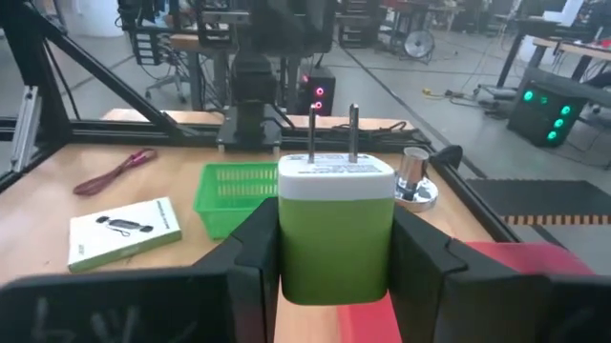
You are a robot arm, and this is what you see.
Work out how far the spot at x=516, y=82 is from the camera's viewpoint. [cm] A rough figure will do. 369 centimetres.
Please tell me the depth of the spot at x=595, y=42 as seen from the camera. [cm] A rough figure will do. 276 centimetres.
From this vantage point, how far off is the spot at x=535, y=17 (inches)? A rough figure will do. 130 inches.
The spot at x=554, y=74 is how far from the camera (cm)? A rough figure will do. 304 centimetres.
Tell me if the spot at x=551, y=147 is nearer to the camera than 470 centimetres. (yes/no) Yes.
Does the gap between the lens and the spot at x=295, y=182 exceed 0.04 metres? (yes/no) Yes.
